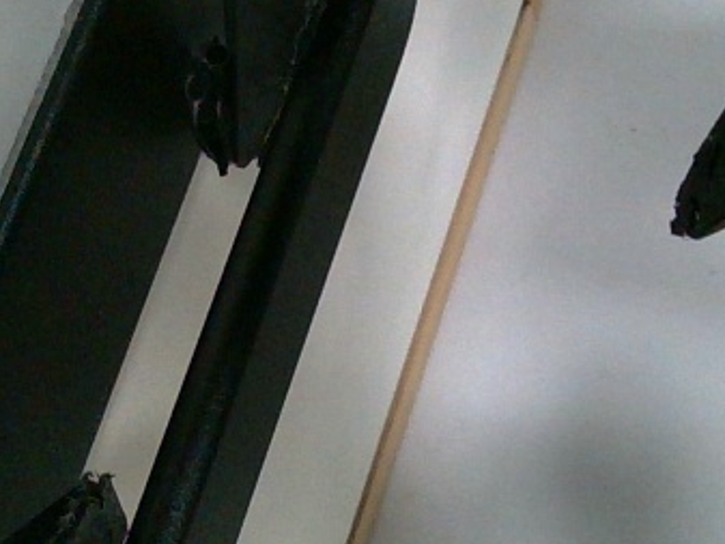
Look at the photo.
Is the distance from the camera to the point at (551, 295) smaller than the distance from the camera to the point at (125, 104)?
No.
Depth estimate for the point at (467, 499), please. No need to be exact.
252 millimetres.
I'd like the distance from the camera to the point at (409, 306). No need to be exact.
254 millimetres.
How distant is the point at (678, 319) from the point at (125, 104)? No need to be exact.
180 millimetres.
